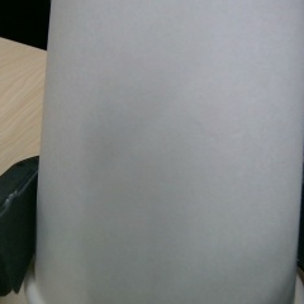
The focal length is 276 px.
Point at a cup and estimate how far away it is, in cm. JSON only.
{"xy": [172, 127], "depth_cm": 5.4}
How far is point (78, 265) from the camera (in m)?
0.07
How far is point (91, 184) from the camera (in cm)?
6.1
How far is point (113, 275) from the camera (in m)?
0.06
